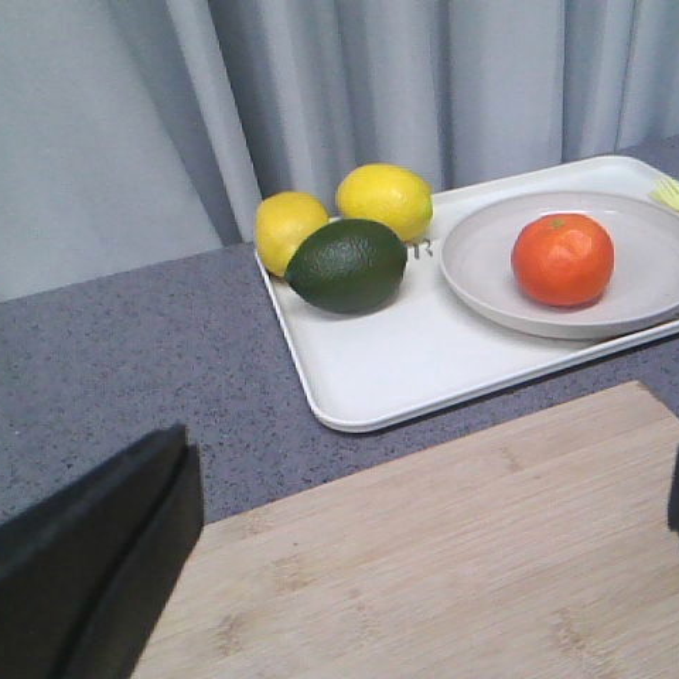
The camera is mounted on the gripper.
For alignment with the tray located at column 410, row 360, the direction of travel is left.
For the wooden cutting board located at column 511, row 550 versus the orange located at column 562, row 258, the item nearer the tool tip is the wooden cutting board.
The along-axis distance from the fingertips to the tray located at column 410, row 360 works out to 32.1 cm.
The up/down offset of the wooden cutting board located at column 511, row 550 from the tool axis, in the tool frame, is 14.3 cm down.
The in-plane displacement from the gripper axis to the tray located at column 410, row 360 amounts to 1.1 cm left and 11.9 cm down.
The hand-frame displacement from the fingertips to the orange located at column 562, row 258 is 8.8 cm right, 5.6 cm down and 34.2 cm forward.
